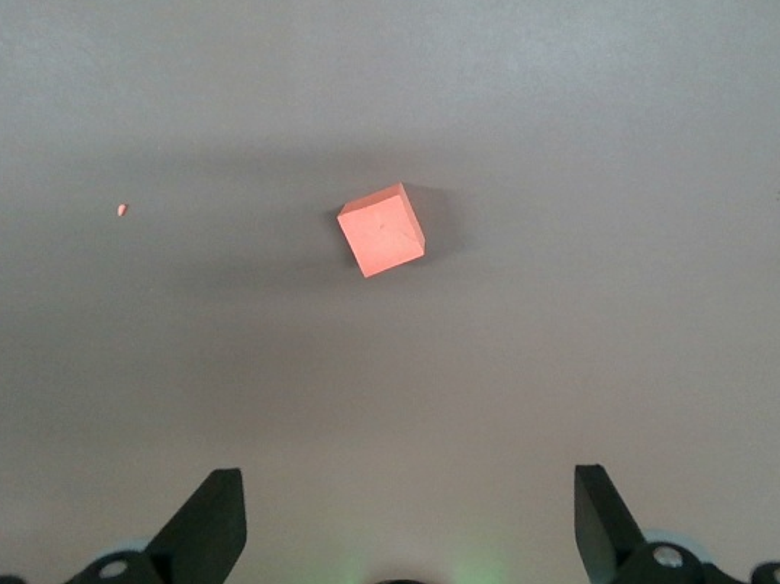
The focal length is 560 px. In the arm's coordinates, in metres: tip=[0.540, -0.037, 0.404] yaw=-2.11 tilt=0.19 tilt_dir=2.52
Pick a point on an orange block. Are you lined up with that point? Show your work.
Orange block: at (383, 231)
Going straight down, the gripper lands at: (437, 206)
Gap right in the image ≈ -0.049 m
Gap up in the image ≈ -0.010 m
Image right, in the arm's axes = (cos(yaw), sin(yaw)) = (cos(-2.11), sin(-2.11)) = (-0.513, -0.858)
Image up, in the arm's axes = (-sin(yaw), cos(yaw)) = (0.858, -0.513)
Move = gap right × image right + gap up × image up = -0.049 × (-0.513, -0.858) + (-0.010) × (0.858, -0.513) = (0.017, 0.047) m
New position = tip + move = (0.540, -0.037) + (0.017, 0.047) = (0.557, 0.010) m
Distance to move = √(0.017² + 0.047²) = 0.050 m
Lined up (within 0.02 m)? 0.050 ≥ 0.02, so no
